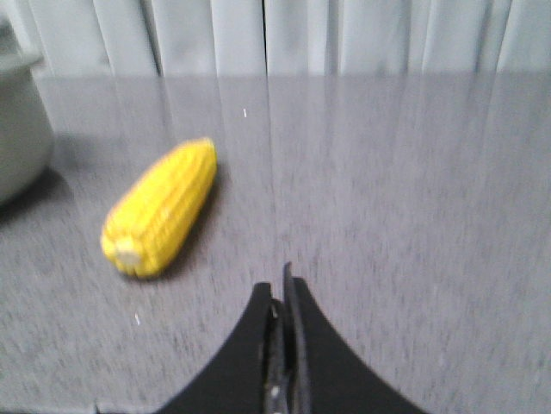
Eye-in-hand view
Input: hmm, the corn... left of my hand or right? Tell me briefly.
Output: To center on the corn, the arm must translate left.
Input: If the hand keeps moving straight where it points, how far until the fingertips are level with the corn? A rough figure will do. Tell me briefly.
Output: Along the tool axis, the corn sits beyond the tool tip by 15 cm.
